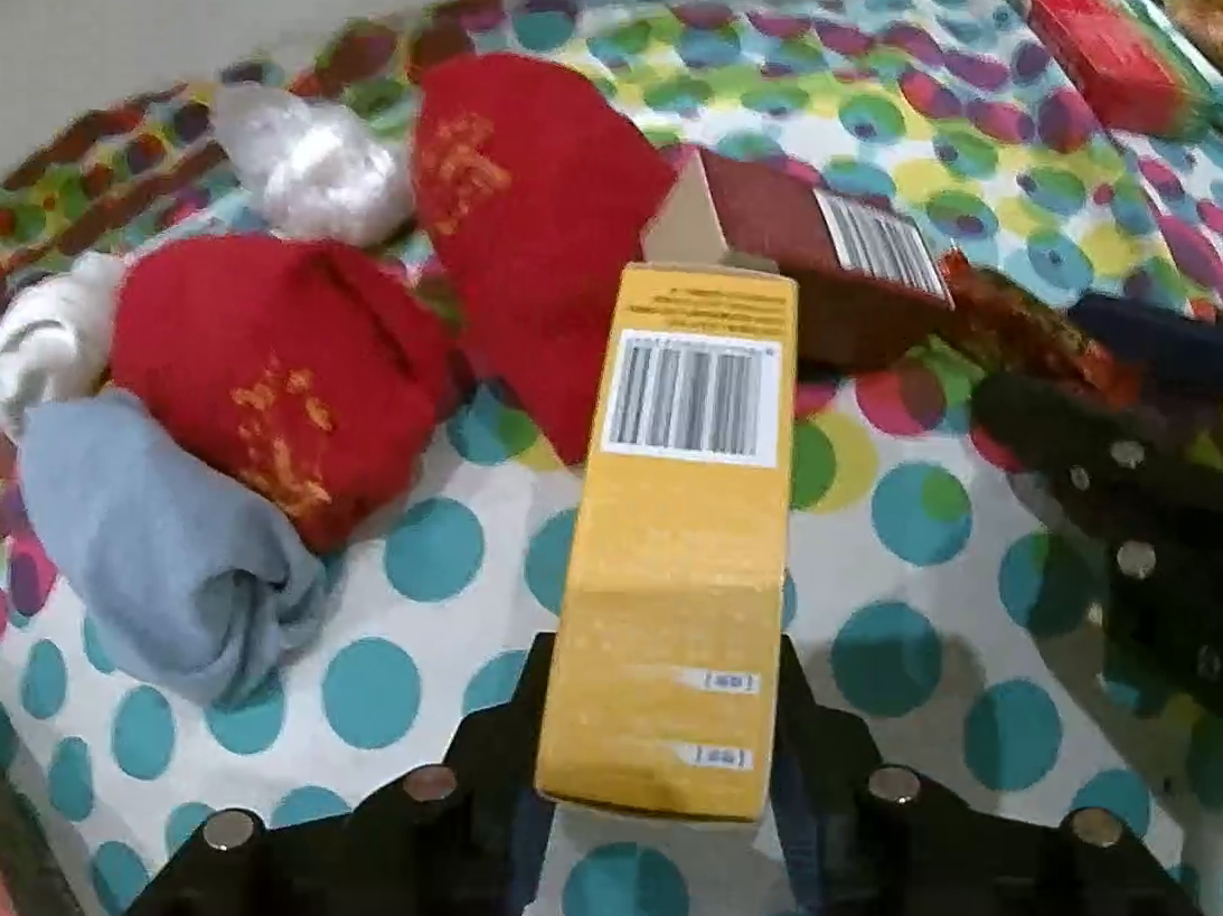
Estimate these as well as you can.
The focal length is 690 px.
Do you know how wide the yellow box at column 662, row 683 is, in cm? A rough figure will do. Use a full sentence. Side to side, the width of the yellow box at column 662, row 683 is about 3 cm.
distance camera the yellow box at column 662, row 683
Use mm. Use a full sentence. The yellow box at column 662, row 683 has a depth from the camera of 85 mm.
